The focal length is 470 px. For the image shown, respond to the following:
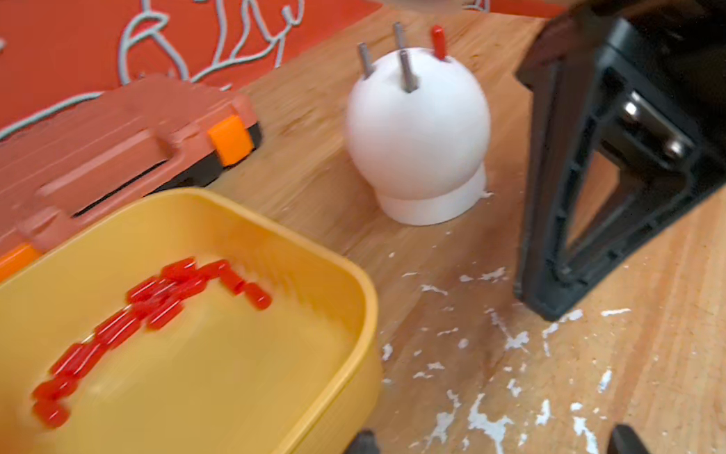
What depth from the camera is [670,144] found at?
0.435 ft

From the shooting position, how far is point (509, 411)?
0.863ft

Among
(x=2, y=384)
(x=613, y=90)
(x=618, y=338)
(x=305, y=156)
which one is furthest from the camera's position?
(x=305, y=156)

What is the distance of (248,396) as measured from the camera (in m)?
0.33

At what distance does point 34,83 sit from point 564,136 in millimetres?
622

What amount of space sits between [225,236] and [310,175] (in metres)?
0.12

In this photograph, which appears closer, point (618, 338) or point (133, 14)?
point (618, 338)

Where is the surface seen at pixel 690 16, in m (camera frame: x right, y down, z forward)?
(0.093, -0.056, 0.111)

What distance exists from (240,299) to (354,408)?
0.16 m

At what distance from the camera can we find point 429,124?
33.6 cm

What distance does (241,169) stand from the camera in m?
0.53

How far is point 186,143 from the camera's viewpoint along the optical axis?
1.632ft

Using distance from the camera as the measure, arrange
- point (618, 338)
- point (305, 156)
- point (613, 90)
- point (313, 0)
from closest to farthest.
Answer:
point (613, 90), point (618, 338), point (305, 156), point (313, 0)

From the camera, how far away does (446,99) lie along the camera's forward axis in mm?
336

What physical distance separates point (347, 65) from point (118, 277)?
1.292 ft

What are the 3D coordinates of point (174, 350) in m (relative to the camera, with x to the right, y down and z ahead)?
(-0.121, 0.077, 0.375)

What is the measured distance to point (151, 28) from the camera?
2.159 feet

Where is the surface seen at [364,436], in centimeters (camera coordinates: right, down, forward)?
(0.2, 3.8, 9.8)

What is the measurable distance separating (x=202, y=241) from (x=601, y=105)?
0.35m

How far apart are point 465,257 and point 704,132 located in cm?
23.4

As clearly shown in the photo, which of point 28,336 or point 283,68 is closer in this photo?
point 28,336

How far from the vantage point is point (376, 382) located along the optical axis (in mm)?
278

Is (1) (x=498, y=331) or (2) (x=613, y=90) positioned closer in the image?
(2) (x=613, y=90)
